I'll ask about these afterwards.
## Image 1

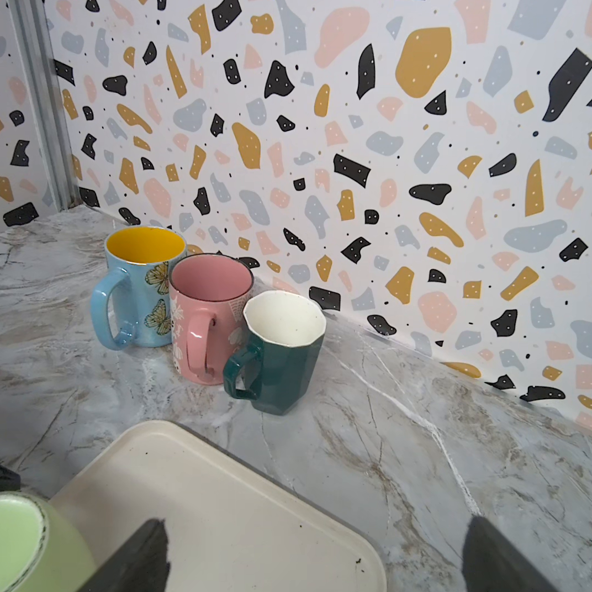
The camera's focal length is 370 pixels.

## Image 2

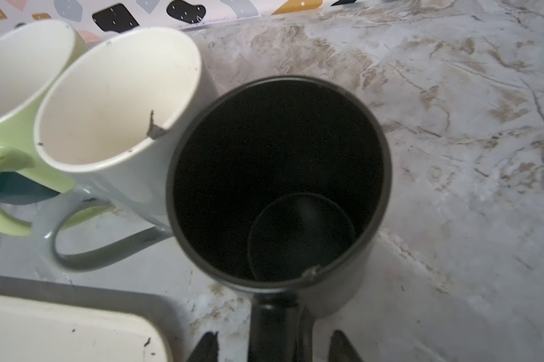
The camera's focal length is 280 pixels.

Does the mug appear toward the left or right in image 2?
left
